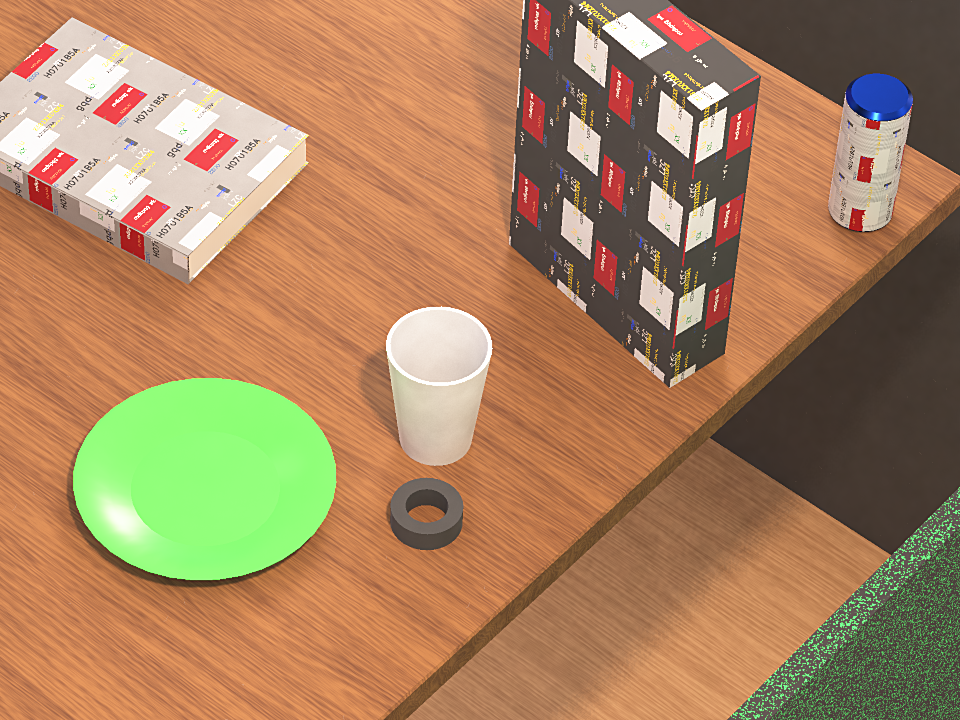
Query: Is the can at pixel (870, 152) less than 5 m away from where the picture was taken?
Result: yes
Query: How far back from the lens is the cup at pixel (437, 381)?
Result: roughly 2.66 m
Query: Tell me the distance from the viewpoint to point (700, 515).
Result: roughly 3.71 m
Query: Please verify whether the lens is less than 2 m from point (801, 527).
Result: no
Query: what depth is the plate at pixel (204, 479) at
Result: roughly 2.62 m
